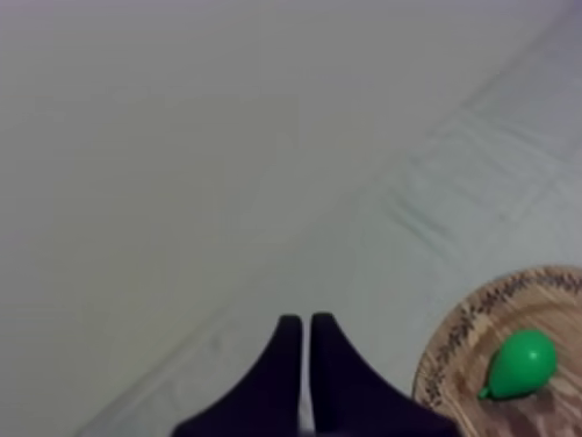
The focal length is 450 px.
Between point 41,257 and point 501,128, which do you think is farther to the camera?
point 501,128

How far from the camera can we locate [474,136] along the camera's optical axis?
70.9 cm

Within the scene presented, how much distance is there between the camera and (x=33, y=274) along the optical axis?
19.65 inches

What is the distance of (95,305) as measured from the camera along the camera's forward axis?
55.2cm

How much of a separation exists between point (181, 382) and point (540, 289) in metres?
0.522

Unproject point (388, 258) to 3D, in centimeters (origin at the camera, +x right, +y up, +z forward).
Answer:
(14.2, -5.8, 64.6)

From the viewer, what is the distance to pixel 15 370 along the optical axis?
50.7 centimetres

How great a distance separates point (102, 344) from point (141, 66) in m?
0.374

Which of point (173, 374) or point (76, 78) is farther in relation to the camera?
point (173, 374)

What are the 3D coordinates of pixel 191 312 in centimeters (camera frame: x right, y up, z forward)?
(-14.5, -13.5, 63.2)

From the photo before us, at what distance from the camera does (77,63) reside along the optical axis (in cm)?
46.2

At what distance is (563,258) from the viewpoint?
524mm

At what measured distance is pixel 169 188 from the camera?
22.21 inches

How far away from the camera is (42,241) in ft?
1.630

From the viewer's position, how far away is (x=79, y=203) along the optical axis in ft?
1.672

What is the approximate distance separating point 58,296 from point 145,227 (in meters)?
0.151

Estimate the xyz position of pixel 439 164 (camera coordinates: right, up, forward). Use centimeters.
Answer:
(24.1, 8.8, 69.9)

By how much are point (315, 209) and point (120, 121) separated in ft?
1.043

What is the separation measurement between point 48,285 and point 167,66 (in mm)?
315

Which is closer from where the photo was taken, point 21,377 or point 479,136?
point 21,377

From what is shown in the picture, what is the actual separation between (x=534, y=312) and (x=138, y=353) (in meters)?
0.542
